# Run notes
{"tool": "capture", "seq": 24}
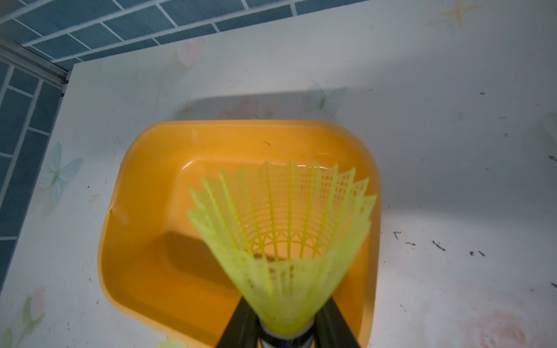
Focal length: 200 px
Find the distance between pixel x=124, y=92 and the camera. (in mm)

353

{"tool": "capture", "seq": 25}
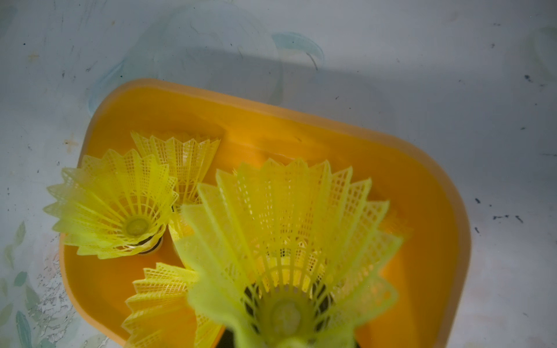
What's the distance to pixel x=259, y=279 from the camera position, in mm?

84

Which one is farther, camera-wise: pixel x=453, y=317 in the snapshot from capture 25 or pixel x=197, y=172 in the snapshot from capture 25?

pixel x=197, y=172 in the snapshot from capture 25

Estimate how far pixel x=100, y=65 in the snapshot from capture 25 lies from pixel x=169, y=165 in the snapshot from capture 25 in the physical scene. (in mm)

209

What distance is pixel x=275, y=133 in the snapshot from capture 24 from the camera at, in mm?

181

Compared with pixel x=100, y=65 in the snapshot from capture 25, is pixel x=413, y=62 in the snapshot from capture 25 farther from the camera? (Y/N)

N

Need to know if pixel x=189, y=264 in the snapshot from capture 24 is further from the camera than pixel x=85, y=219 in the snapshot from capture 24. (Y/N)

N

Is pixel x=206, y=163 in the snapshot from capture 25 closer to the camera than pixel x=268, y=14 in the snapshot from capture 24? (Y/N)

Y

